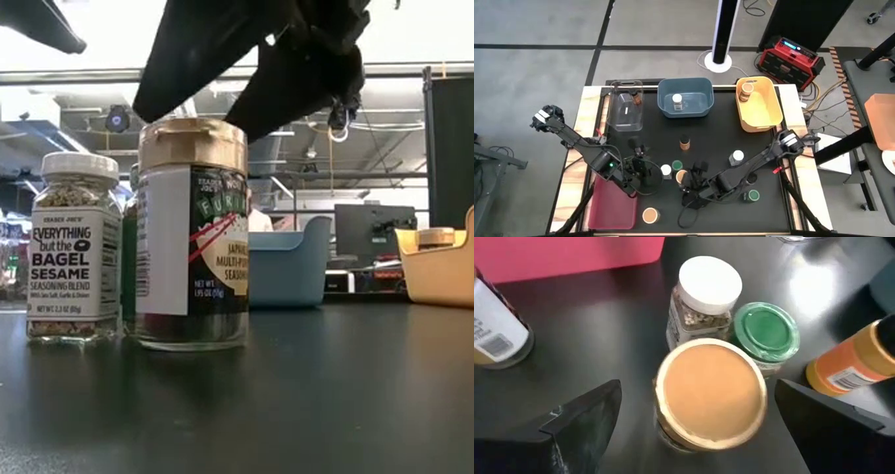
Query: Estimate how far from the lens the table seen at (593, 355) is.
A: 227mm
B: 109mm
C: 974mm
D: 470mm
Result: A: 227mm
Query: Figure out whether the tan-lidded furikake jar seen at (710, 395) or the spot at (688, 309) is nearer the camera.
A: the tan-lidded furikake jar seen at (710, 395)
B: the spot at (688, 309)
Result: A: the tan-lidded furikake jar seen at (710, 395)
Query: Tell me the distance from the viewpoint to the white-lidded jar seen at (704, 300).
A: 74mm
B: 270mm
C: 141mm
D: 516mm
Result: C: 141mm
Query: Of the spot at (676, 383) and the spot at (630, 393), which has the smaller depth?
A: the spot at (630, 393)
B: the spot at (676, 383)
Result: B: the spot at (676, 383)
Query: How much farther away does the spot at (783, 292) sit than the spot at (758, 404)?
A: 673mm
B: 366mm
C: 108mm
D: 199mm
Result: D: 199mm
